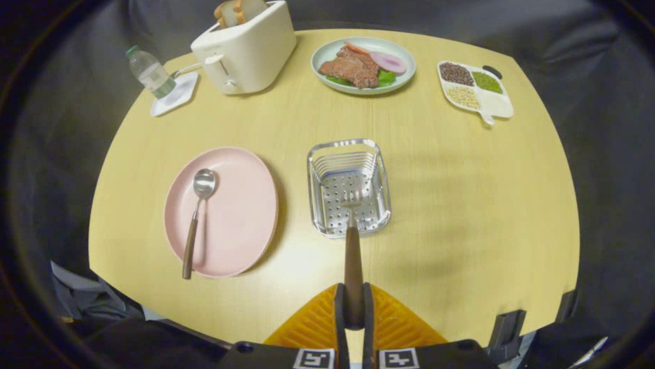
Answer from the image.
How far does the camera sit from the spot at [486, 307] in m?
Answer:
Around 0.229 meters.
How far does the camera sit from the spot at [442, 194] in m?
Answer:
Around 0.306 meters.
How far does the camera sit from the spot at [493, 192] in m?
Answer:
Around 0.297 meters.
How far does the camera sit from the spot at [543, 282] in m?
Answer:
Around 0.222 meters.
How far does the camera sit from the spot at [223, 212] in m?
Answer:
Around 0.328 meters.
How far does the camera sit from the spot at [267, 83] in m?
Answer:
Around 0.396 meters.
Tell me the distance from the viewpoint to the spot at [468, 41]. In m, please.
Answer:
Around 0.455 meters.
